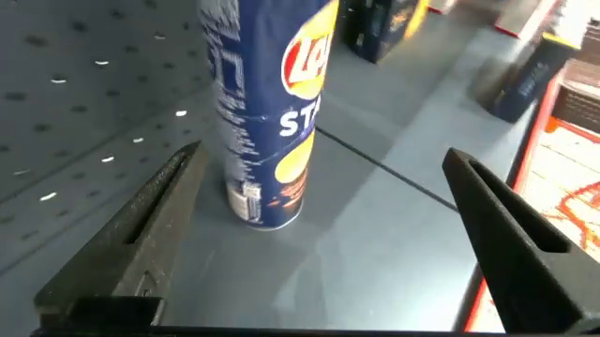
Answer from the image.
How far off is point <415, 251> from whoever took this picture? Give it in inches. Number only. 9.4
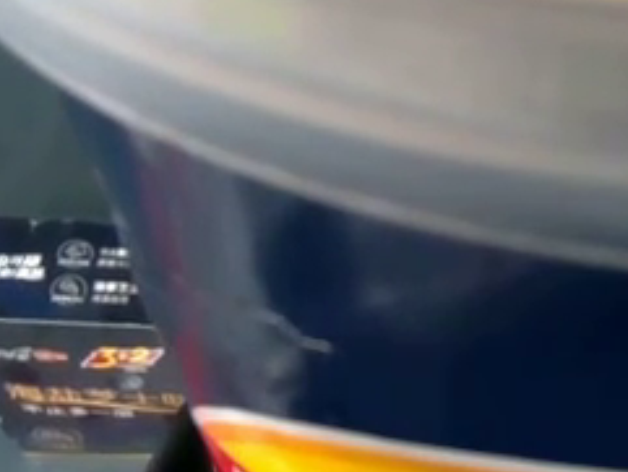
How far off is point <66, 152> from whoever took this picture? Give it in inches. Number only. 15.8
